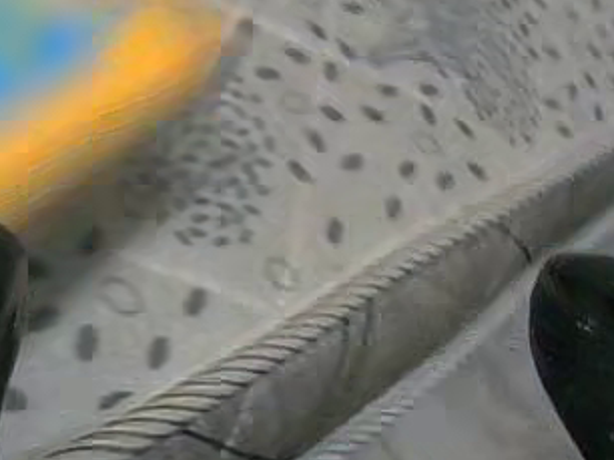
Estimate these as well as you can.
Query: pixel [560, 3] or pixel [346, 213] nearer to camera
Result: pixel [346, 213]
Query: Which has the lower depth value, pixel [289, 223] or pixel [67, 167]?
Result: pixel [67, 167]
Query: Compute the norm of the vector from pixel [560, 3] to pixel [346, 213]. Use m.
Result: 0.194 meters
